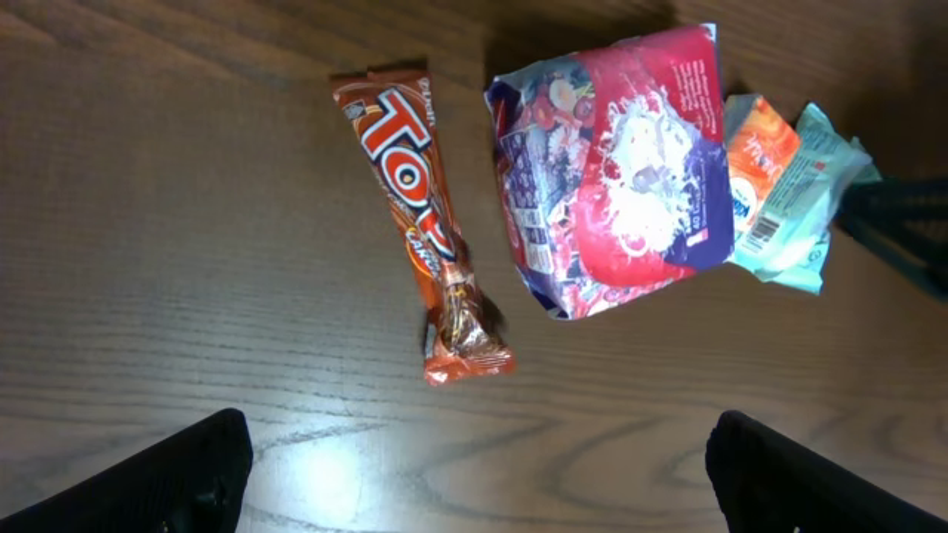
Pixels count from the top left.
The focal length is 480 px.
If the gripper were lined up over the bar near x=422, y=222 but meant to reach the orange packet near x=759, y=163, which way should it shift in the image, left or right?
Right.
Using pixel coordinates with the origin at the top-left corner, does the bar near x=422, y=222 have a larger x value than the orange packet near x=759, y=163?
No.
